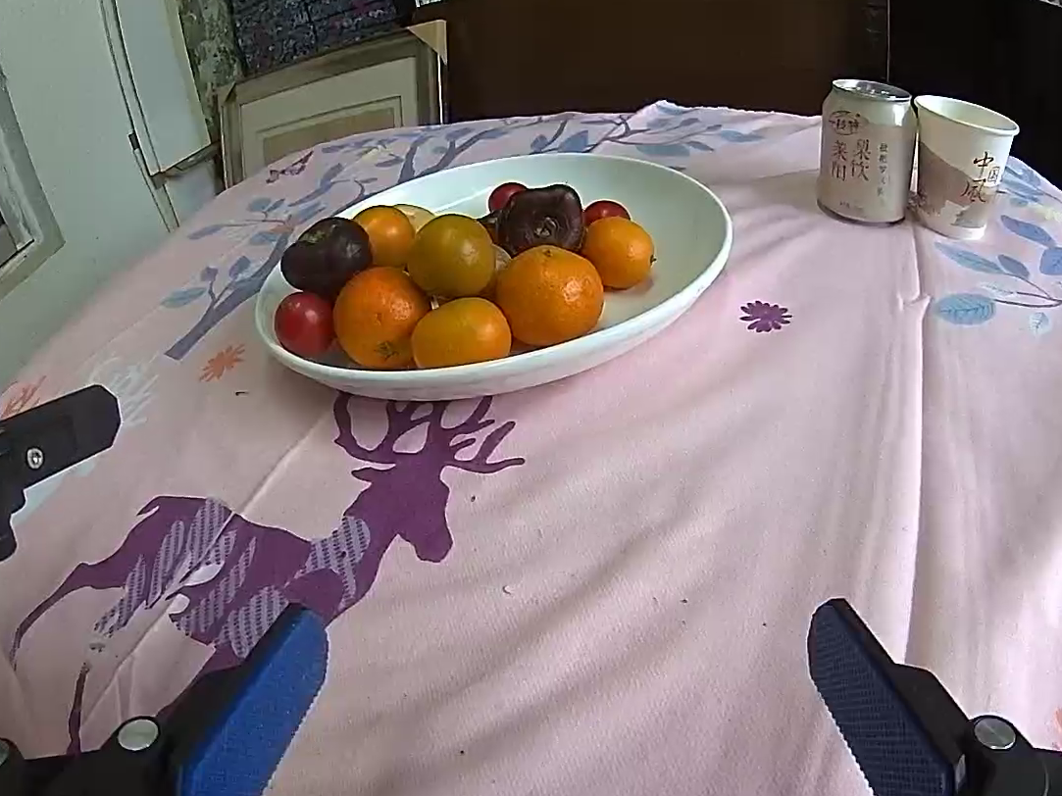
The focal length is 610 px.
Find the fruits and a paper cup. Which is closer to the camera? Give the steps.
Fruits: at (469, 280), depth ≈ 24.0 cm
Paper cup: at (964, 168), depth ≈ 28.6 cm
Depths: 24.0 < 28.6
Closer to the camera: fruits
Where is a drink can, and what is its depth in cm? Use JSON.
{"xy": [863, 153], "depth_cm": 31.4}
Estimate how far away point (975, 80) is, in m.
0.71
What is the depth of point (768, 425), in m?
0.23
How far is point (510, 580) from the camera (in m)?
0.19
